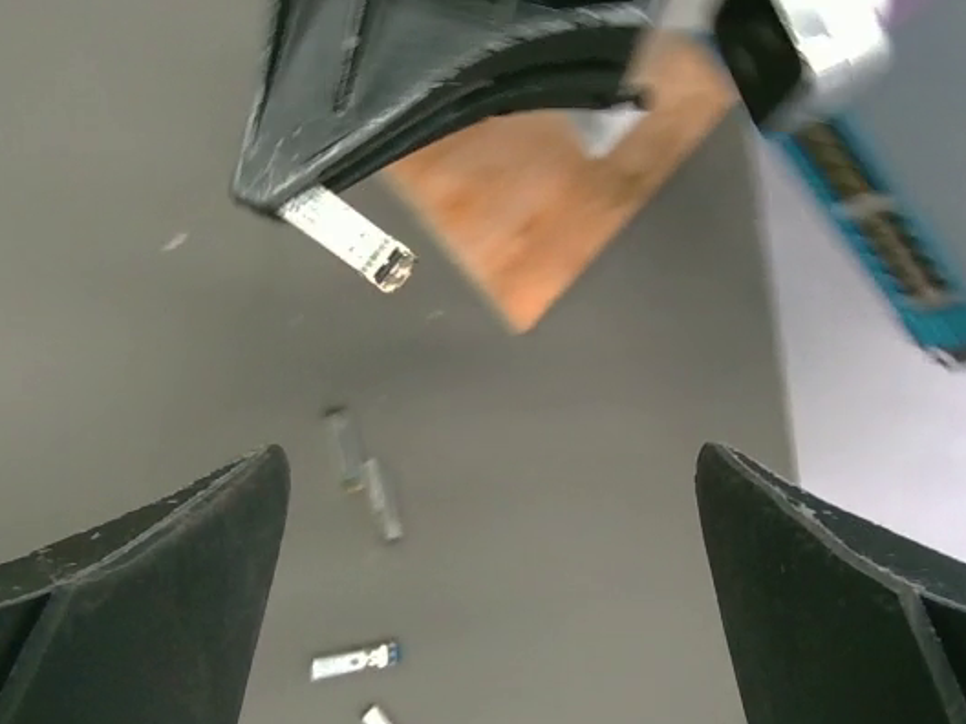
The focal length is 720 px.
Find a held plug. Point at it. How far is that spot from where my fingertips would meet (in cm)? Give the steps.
Where the fingertips would meet: at (490, 469), depth: about 14.9 cm
Held plug: at (348, 240), depth: about 20.3 cm
Ahead = object depth - fingertip depth = 20.3 - 14.9 = 5.4 cm
Right of the fingertips: about -4.2 cm
Down from the fingertips: about -5.7 cm
Straight-line distance = sqrt(ahead^2 + right^2 + down^2) = sqrt(5.4^2 + (-4.2)^2 + (-5.7)^2) = 8.9 cm
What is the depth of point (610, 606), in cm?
58.7
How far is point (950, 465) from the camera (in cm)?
60.5
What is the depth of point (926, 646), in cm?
6.9
